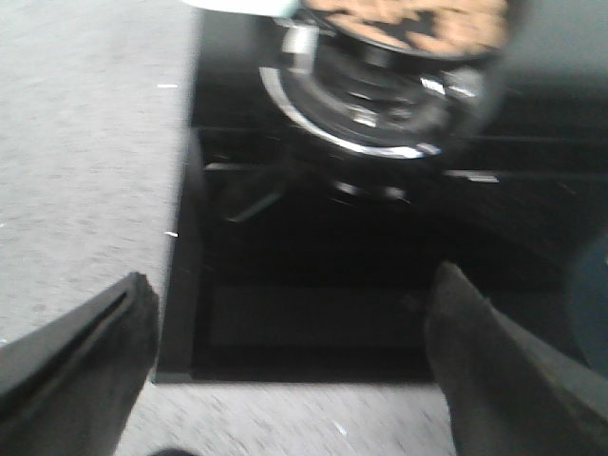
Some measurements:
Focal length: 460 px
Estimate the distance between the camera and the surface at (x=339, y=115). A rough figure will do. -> 33 centimetres
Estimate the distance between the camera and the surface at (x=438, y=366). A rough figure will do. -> 10 centimetres
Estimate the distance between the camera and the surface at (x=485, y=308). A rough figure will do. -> 9 centimetres
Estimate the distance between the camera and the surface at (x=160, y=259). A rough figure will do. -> 29 centimetres
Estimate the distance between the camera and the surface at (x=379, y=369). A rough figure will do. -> 26 centimetres
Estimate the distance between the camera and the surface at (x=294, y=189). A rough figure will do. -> 32 centimetres
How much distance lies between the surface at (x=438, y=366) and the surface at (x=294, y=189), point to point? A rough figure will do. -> 22 centimetres
